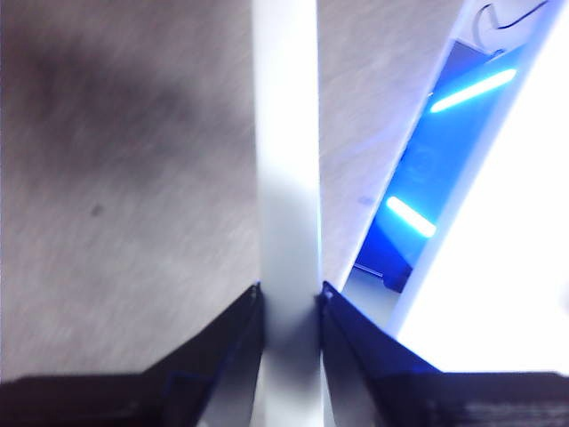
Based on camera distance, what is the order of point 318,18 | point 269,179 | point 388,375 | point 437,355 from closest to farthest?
point 388,375 < point 269,179 < point 318,18 < point 437,355

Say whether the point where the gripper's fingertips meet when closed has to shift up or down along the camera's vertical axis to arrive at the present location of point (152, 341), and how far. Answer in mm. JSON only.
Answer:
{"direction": "down", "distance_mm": 50}

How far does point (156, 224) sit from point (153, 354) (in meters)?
0.08

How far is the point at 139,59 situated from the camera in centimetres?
22.4

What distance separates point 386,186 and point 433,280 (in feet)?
0.22

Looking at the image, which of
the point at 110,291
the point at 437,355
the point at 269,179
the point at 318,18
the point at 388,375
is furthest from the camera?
the point at 437,355

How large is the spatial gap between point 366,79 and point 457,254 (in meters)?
0.12

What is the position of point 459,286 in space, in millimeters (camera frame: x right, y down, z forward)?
(107, 47, 259)

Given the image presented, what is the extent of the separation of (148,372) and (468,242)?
0.22m

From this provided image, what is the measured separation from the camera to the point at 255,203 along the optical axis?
0.791 feet

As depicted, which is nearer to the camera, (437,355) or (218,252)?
(218,252)

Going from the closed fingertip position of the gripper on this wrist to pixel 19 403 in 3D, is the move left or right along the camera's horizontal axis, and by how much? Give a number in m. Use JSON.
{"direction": "left", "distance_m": 0.037}

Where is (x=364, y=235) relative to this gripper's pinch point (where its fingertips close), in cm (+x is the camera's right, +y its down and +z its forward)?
(4.4, -1.6, 12.7)

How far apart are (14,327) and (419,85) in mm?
282

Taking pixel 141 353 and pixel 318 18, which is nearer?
pixel 318 18

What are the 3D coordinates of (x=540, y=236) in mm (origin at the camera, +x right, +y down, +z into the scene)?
(159, 14, 258)

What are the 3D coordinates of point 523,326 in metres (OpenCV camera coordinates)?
(0.153, 0.075, 0.269)

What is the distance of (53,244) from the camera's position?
0.24 metres

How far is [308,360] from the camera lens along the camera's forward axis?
116 mm

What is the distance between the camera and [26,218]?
0.773 feet

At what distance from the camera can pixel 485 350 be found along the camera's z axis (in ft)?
0.88

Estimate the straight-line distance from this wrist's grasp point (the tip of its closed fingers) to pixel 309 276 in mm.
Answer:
16

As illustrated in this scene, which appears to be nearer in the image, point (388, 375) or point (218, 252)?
point (388, 375)

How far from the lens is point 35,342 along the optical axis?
249 mm

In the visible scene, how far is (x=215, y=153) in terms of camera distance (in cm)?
23.5

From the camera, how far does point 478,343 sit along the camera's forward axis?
26.8 centimetres
